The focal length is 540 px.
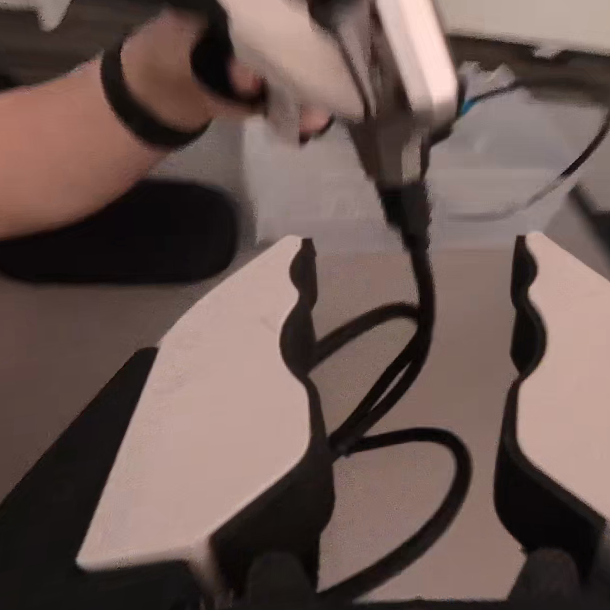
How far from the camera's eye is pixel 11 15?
8.036 ft

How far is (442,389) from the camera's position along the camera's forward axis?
40.6cm

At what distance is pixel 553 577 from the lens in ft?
0.183

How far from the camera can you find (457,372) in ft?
1.372

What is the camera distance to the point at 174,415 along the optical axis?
86mm

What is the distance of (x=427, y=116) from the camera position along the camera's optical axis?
14.3 centimetres

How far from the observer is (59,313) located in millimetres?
450

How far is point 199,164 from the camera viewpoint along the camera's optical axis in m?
0.587

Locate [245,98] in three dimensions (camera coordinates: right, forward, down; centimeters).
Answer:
(-2.2, 23.2, -8.8)

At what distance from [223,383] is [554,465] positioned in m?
0.051

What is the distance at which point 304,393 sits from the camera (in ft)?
0.282

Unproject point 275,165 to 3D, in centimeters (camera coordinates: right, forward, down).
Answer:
(-2.2, 53.0, -13.6)

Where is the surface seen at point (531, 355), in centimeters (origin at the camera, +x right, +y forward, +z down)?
(4.1, 8.9, 0.9)
